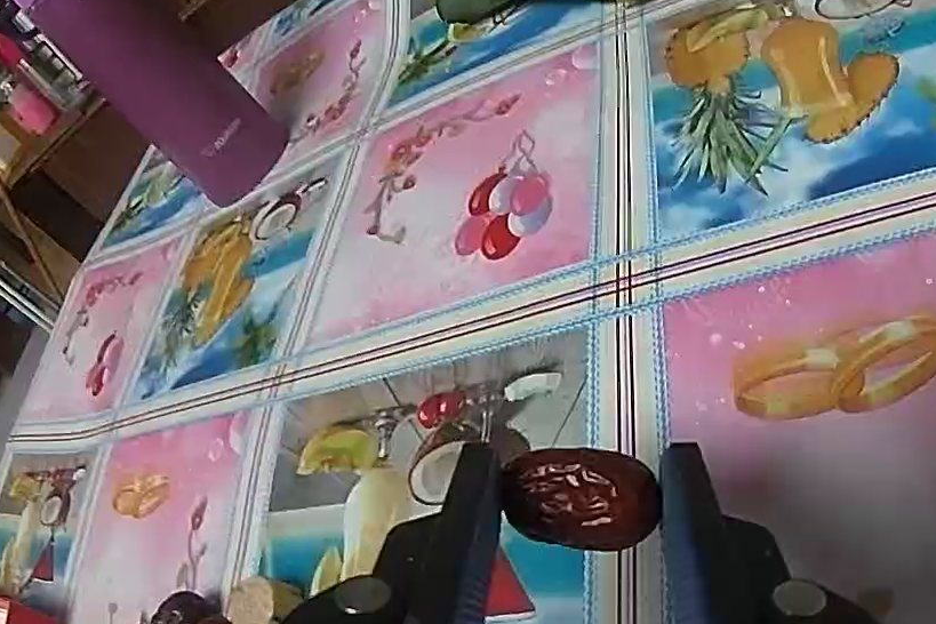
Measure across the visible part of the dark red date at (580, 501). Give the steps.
Physical size ≈ 1.8 cm
Edges: (580, 448), (580, 549)
Size in the image = 549 − 448 = 101 px
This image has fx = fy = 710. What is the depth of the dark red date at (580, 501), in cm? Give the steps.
Depth = focal length × physical size ÷ size in the image = 710 × 1.8 ÷ 101 = 12.7 cm
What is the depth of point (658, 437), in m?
0.17
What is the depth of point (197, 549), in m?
0.23
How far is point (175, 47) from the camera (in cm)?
32.3
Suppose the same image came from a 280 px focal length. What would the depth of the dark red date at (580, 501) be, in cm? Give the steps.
Depth = focal length × physical size ÷ size in the image = 280 × 1.8 ÷ 101 = 5.0 cm
